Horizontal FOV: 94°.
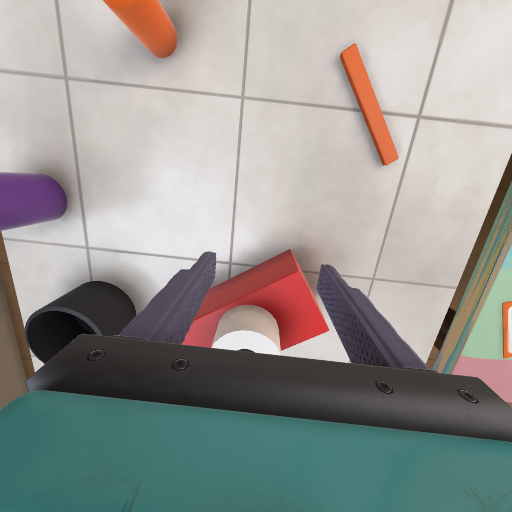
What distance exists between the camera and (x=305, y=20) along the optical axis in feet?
0.882

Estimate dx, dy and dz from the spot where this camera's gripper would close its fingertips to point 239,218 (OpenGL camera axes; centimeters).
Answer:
(-3.3, 6.7, -13.4)

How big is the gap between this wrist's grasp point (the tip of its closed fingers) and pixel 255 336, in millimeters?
74

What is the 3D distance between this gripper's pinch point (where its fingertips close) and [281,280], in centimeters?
6.9

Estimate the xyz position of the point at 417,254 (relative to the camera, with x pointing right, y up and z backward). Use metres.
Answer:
(0.237, 0.002, -0.350)

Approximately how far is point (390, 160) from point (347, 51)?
13.3 centimetres

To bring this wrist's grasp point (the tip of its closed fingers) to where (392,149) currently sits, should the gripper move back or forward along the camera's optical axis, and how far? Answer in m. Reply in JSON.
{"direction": "forward", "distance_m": 0.090}

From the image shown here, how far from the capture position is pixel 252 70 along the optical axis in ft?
0.936

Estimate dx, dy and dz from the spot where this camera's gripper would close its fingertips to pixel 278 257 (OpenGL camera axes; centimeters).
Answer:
(2.3, 1.1, -13.4)

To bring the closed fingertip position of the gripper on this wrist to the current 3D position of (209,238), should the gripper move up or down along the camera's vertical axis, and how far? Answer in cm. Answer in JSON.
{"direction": "up", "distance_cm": 3.9}

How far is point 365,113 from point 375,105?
0.013 metres

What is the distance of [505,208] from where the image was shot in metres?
0.354

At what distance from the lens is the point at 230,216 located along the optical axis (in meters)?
0.341

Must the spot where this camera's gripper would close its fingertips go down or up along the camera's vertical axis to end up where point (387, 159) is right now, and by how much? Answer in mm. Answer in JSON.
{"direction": "up", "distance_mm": 136}

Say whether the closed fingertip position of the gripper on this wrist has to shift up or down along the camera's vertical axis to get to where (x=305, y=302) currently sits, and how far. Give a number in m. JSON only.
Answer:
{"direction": "down", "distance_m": 0.042}

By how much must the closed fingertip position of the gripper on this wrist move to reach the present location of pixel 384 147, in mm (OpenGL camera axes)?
(151, 149, -90)

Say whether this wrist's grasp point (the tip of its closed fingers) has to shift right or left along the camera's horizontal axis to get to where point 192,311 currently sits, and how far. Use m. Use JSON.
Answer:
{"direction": "left", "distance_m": 0.048}

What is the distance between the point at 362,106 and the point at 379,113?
0.022m

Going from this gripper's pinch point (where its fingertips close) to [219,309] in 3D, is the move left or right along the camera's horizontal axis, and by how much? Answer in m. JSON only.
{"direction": "left", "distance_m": 0.054}

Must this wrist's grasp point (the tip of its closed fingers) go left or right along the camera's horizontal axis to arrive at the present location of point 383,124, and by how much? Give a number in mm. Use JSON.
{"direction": "right", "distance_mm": 146}
